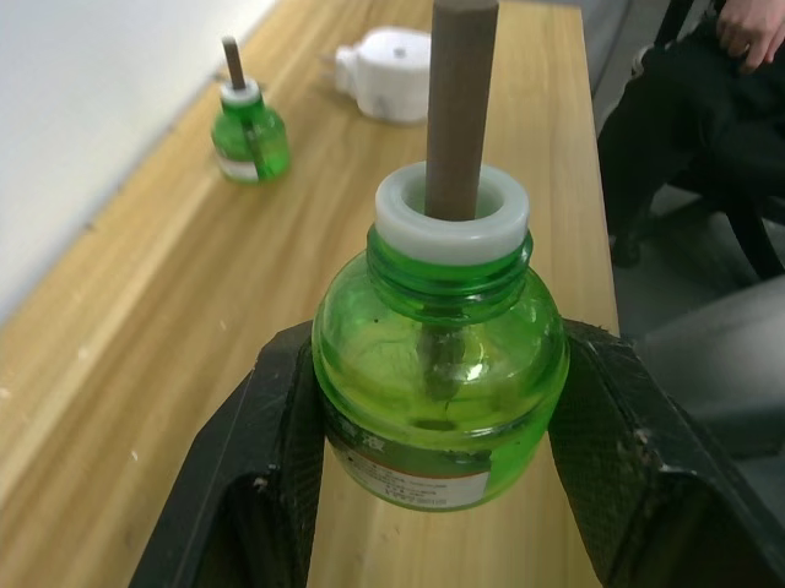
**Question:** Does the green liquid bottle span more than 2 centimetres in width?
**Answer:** yes

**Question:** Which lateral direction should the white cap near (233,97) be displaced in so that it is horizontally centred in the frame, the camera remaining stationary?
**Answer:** right

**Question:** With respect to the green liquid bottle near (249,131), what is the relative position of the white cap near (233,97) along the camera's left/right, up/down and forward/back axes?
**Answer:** left 0.6 centimetres, then up 1.6 centimetres, then back 1.0 centimetres

